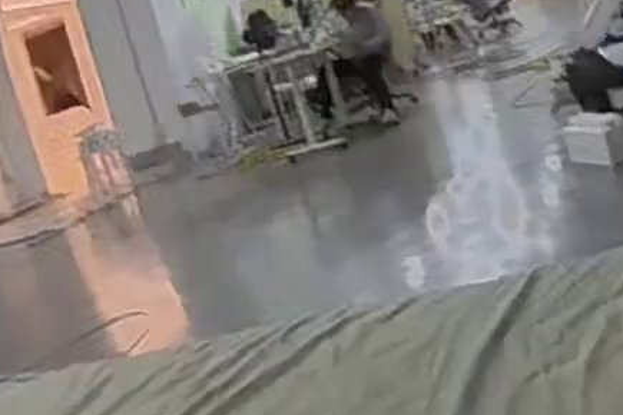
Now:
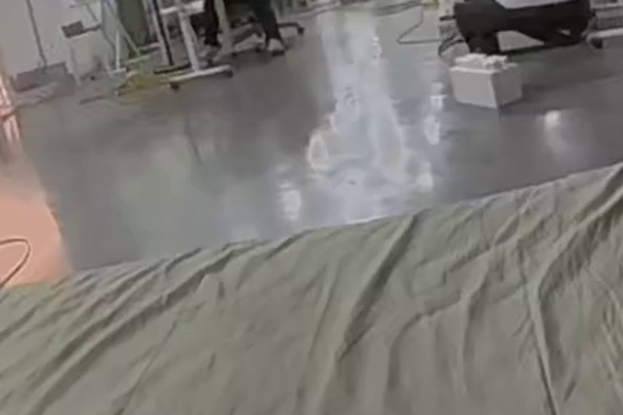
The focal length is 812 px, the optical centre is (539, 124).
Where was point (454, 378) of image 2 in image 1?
out of view
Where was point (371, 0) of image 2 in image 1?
[483, 67]
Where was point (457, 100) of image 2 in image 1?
[572, 160]
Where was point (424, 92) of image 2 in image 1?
[539, 154]
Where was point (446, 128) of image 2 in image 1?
[562, 188]
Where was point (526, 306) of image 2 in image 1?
out of view
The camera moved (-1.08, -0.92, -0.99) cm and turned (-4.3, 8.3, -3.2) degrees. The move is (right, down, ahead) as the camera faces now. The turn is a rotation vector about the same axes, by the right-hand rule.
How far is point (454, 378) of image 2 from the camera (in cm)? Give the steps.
In image 1: out of view, so can't triangulate
Depth by eye ~ 77.8 cm
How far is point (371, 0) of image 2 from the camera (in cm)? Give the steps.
In image 1: (483, 67)
Lens distortion: small
Corrected for the turn = (483, 67) rotated by (4.3, -8.3, 3.2) degrees = (367, -3)
Parallax in x = 367 - 371 = -4 px, too small to triangulate
Depth by eye ~ 694.2 cm
